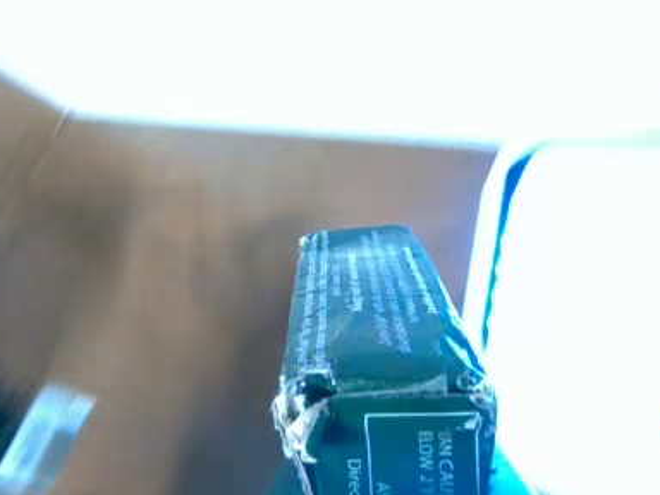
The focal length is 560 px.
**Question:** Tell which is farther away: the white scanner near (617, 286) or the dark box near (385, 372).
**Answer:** white scanner

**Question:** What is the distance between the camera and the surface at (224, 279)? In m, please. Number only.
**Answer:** 0.410

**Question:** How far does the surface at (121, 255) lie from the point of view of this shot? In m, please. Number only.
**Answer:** 0.527

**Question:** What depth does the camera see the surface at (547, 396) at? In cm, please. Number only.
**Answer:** 15.6

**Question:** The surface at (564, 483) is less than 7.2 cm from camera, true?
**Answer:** no

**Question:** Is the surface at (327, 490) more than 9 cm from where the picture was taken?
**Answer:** no

